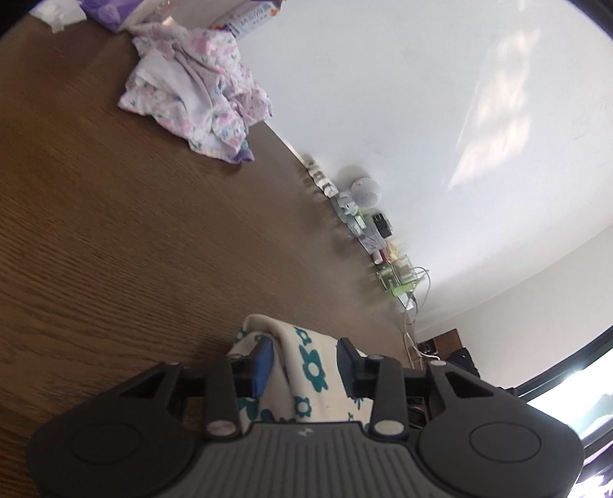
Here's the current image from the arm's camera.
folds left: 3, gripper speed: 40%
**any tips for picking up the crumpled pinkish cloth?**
Pinch a raised fold from above and lift slowly, since it's soft and will change shape.

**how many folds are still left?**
3 folds

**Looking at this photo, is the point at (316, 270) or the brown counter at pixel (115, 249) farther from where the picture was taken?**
The point at (316, 270).

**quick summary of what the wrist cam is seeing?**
A tilted view of a brown wood-grain surface with a crumpled floral cloth near the top, a white and teal flower-patterned fabric by the black gripper, and small items and wires along the edge by a white wall.

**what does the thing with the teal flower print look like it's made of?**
It looks like soft fabric.

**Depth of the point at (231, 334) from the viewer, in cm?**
20.6 cm.

